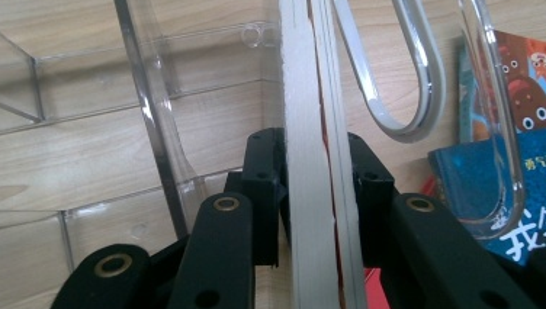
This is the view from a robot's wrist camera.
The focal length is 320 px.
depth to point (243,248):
6.1 centimetres.
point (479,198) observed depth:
20.1 centimetres.
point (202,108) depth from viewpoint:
21.0 centimetres.
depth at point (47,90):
19.7 centimetres.
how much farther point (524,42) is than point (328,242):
16.8 centimetres.
